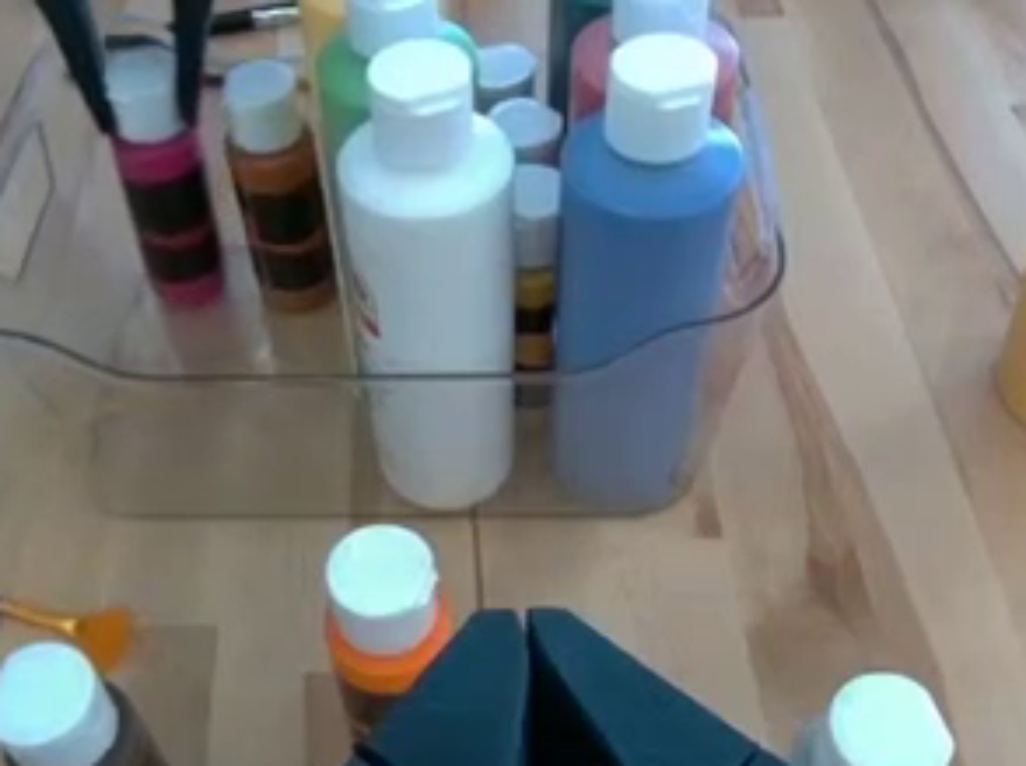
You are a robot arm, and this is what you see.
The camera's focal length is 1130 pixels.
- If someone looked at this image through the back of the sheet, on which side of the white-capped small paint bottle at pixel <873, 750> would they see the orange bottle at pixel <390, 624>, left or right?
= right
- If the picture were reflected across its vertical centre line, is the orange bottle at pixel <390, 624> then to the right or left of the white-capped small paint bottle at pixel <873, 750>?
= right
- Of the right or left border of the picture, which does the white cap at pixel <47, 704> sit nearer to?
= left
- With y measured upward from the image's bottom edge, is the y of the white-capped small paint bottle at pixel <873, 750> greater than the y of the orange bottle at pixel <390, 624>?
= no
